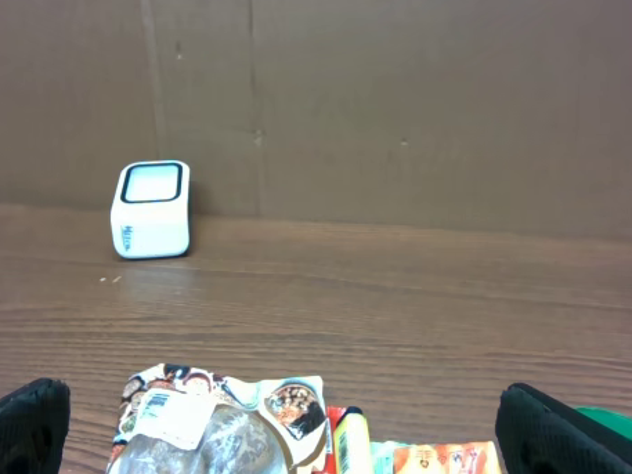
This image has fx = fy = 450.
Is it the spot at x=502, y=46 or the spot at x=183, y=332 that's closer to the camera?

the spot at x=183, y=332

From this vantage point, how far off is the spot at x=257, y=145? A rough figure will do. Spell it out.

sixty-one centimetres

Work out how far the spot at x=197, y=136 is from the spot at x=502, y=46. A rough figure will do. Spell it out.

thirty-nine centimetres

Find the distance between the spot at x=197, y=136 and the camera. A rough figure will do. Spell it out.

sixty-two centimetres

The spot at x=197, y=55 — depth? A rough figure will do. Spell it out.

fifty-seven centimetres

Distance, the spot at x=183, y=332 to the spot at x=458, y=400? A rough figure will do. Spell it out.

twenty-four centimetres

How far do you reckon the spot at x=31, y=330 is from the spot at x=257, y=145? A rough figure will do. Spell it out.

thirty-five centimetres

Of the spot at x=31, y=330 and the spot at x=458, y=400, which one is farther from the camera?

the spot at x=31, y=330

